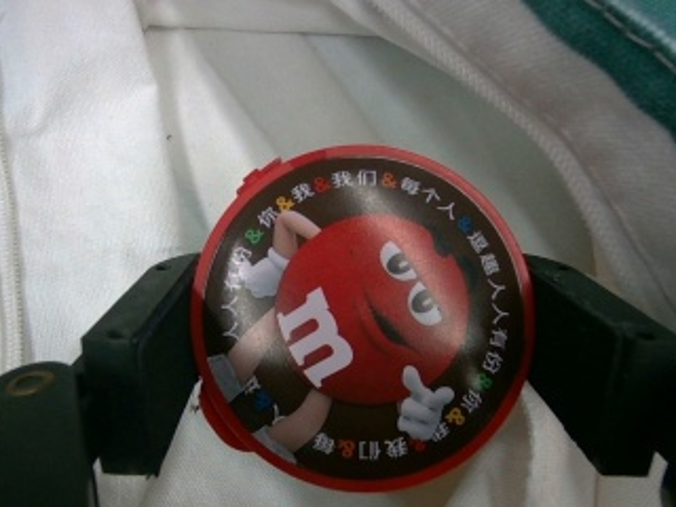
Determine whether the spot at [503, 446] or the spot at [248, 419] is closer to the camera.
The spot at [248, 419].

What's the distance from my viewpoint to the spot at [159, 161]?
Approx. 14.8 cm.

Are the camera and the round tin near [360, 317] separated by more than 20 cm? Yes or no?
No.

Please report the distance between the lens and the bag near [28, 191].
Approx. 13.7 cm.

